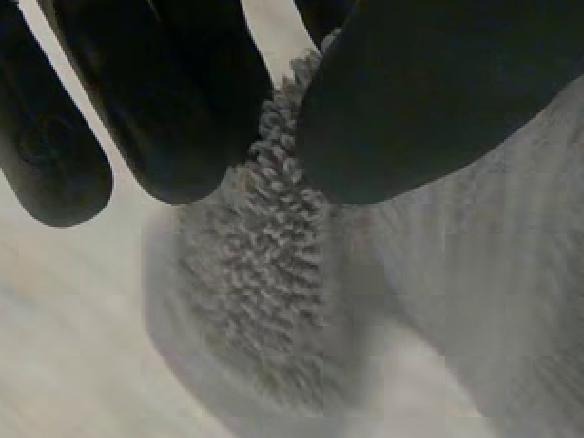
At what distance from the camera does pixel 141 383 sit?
545 mm

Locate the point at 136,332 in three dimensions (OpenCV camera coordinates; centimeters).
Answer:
(-11.5, 8.3, 54.5)

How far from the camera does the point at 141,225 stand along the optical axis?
549mm

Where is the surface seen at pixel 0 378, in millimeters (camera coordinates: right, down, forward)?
(-208, 113, 525)

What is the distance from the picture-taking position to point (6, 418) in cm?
52.5

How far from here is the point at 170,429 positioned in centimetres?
54.8

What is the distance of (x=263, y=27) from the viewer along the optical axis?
57.6cm

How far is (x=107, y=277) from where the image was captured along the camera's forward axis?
54.3 centimetres

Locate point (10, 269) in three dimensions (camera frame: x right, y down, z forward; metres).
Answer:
(-0.202, 0.036, 0.529)

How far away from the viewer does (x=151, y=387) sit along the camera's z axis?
21.50 inches

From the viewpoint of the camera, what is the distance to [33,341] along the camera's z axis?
0.530 metres

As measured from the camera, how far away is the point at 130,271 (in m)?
0.547
